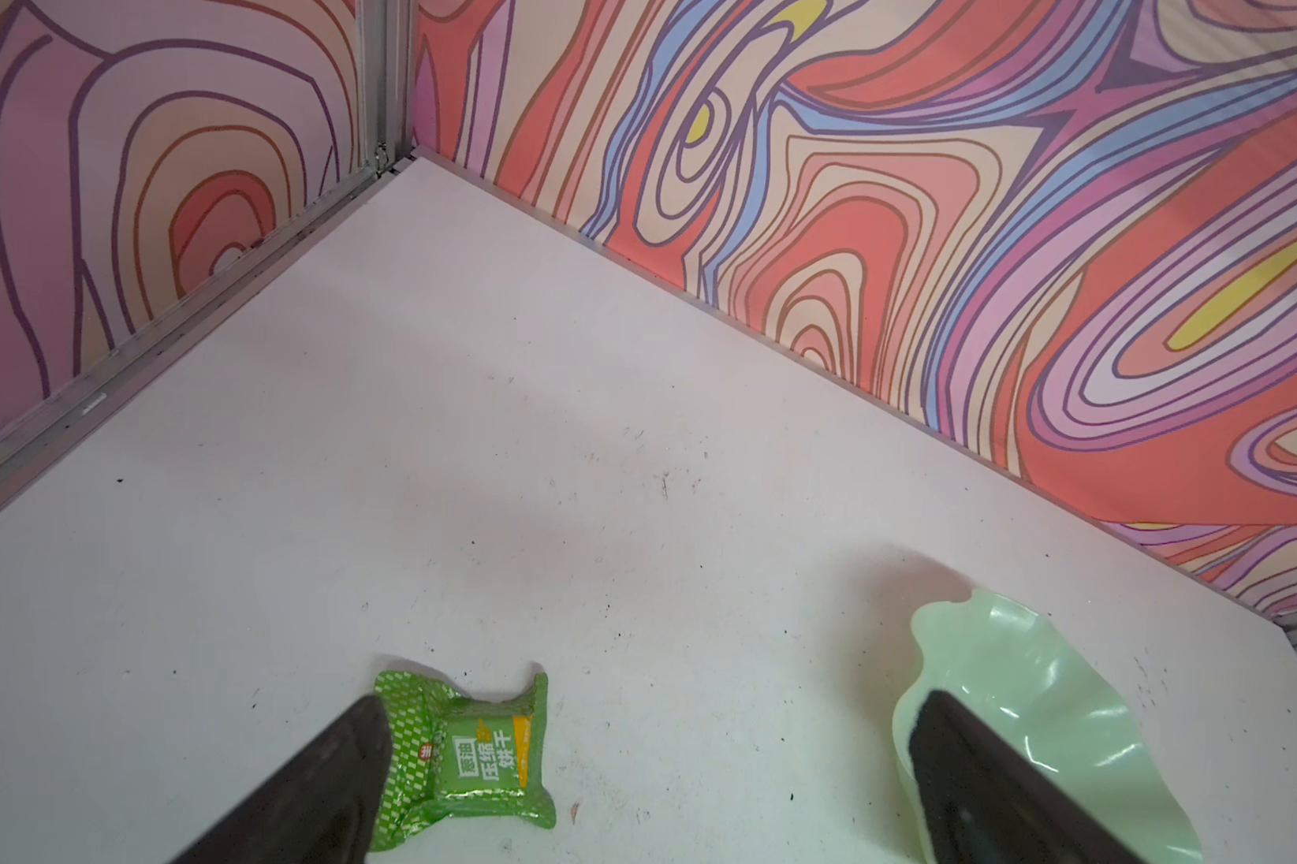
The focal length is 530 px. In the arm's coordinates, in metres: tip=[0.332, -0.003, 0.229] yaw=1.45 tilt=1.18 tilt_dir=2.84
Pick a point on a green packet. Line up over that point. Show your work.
Green packet: at (467, 748)
Going straight down, the gripper lands at: (460, 830)
Gap right in the picture ≈ -0.006 m
Gap up in the picture ≈ 0.028 m
Picture right, in the arm's axes = (cos(yaw), sin(yaw)) = (cos(1.45), sin(1.45)) = (0.121, 0.993)
Picture up, in the arm's axes = (-sin(yaw), cos(yaw)) = (-0.993, 0.121)
Move = gap right * picture right + gap up * picture up = -0.006 * (0.121, 0.993) + 0.028 * (-0.993, 0.121) = (-0.029, -0.003) m
Goal = tip + move = (0.332, -0.003) + (-0.029, -0.003) = (0.303, -0.006) m
Distance to move = sqrt((-0.029)^2 + (-0.003)^2) = 0.029 m
Already lined up (within 0.02 m)? 0.029 >= 0.02, so no
